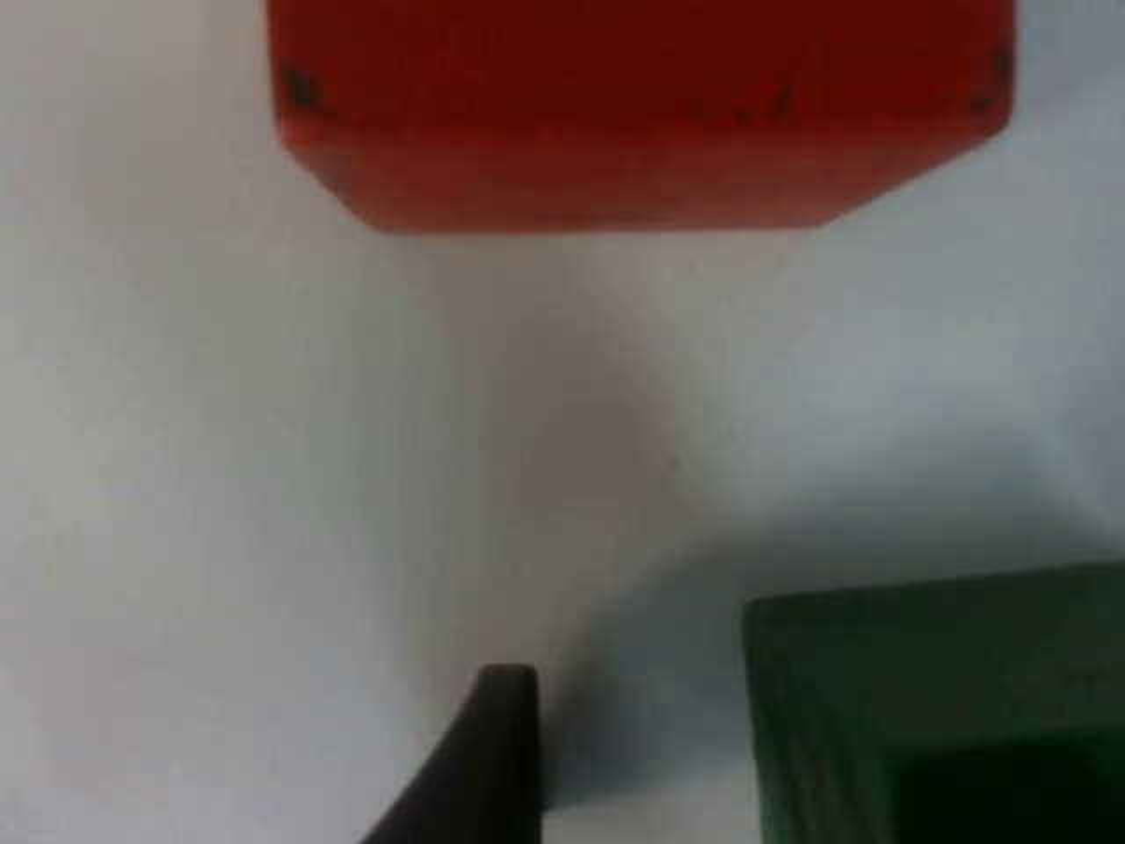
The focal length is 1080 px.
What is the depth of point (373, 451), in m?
0.117
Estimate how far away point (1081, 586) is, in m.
0.114
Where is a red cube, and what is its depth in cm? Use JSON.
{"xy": [447, 115], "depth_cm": 6.9}
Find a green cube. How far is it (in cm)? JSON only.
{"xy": [932, 713], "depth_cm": 8.3}
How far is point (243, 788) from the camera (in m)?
0.119
